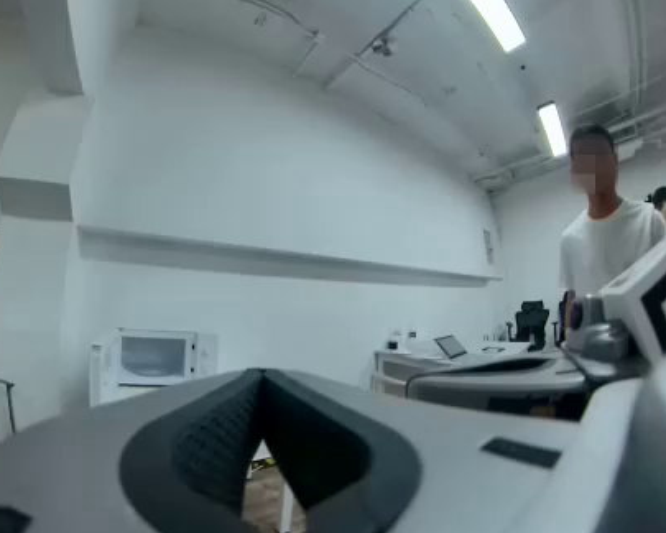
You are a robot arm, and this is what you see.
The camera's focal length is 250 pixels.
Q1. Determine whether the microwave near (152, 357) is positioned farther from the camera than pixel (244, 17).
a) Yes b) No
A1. b) No

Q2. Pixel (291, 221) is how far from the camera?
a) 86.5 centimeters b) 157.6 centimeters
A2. b) 157.6 centimeters

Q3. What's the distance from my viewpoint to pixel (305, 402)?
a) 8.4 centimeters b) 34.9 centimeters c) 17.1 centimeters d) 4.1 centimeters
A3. a) 8.4 centimeters

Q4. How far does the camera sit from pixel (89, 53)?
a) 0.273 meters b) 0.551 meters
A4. b) 0.551 meters

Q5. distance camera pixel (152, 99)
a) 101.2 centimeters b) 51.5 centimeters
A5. a) 101.2 centimeters

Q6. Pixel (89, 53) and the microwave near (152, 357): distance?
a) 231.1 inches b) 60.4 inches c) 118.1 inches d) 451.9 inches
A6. b) 60.4 inches

